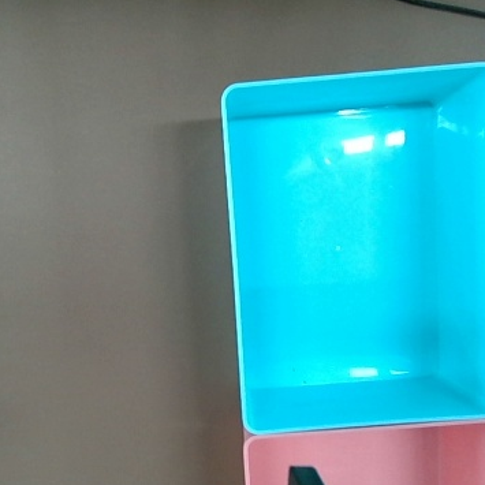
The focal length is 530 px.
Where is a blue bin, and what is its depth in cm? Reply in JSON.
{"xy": [365, 174], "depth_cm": 56.5}
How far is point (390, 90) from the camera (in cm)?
49.7
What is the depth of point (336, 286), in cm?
58.1
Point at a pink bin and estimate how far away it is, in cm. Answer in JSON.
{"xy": [420, 482], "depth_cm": 60.1}
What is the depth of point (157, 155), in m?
0.568
